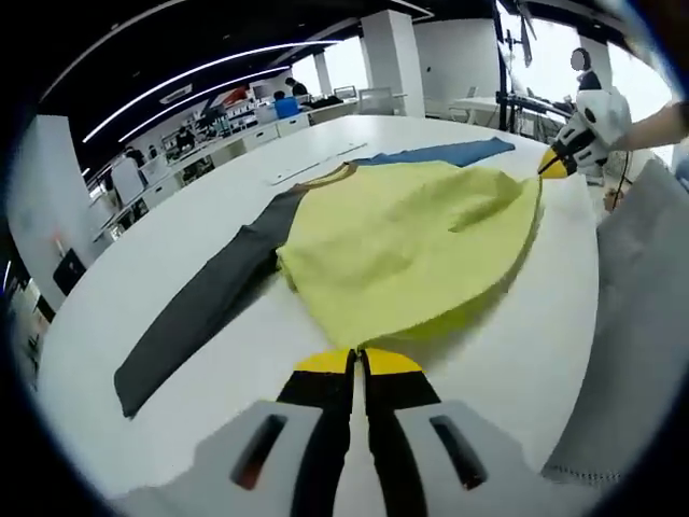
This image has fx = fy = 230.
Input: does the white table @ (x=162, y=280) exceed 55cm in distance from the camera
Reply YES or NO.
Output: NO
Input: does the point at (x=329, y=307) exceed 30cm in distance from the camera
Reply YES or NO.
Output: NO
Input: does the point at (x=538, y=350) exceed 22cm in distance from the camera
Reply YES or NO.
Output: NO
Input: does the point at (x=434, y=284) exceed 10cm in distance from the camera
Reply YES or NO.
Output: YES
Input: does the point at (x=324, y=226) exceed 40cm in distance from the camera
Reply YES or NO.
Output: NO
Input: does the point at (x=308, y=274) exceed 13cm in distance from the camera
Reply YES or NO.
Output: YES
Input: At what distance from the camera does the point at (x=306, y=67) appear? [cm] Number only.
Output: 489.2
